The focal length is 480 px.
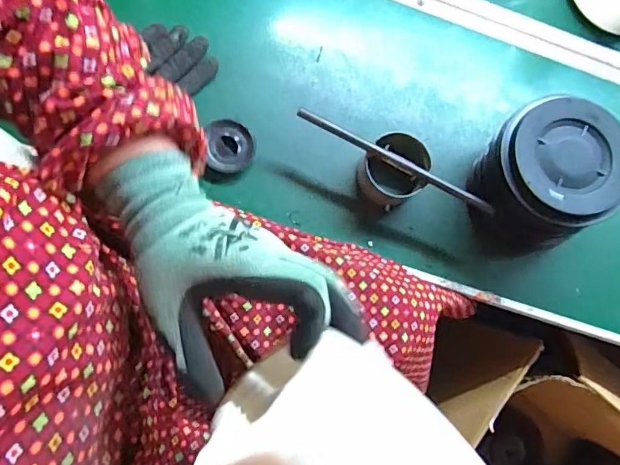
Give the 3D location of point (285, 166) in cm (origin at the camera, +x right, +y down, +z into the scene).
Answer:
(-3.0, -7.8, 57.5)

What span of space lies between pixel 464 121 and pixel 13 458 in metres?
0.560

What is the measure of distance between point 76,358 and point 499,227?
464 mm

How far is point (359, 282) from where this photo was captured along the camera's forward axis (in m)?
0.454

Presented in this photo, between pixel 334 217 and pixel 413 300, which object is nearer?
pixel 413 300

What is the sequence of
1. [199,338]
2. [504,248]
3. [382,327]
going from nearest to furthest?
1. [199,338]
2. [382,327]
3. [504,248]

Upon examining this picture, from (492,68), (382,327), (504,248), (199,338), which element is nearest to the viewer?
(199,338)

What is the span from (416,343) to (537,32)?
1.518 feet

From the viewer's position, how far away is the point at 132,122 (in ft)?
0.934

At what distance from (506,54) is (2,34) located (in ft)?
1.890

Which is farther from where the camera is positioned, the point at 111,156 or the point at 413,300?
the point at 413,300

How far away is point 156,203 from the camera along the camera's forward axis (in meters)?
0.301

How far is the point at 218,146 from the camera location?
0.555 meters

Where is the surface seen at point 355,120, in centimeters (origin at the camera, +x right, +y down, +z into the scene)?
(5.7, -13.8, 59.2)

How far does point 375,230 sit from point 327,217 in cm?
6.0

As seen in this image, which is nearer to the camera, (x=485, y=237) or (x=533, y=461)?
(x=485, y=237)

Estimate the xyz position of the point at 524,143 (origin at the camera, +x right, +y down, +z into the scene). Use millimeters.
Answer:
(221, -92, 491)

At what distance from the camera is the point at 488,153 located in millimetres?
596

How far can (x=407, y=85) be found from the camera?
1.988ft

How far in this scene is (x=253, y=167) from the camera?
0.571 m

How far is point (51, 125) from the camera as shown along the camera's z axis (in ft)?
0.923

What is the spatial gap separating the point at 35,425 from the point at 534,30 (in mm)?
697

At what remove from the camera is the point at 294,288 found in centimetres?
27.5
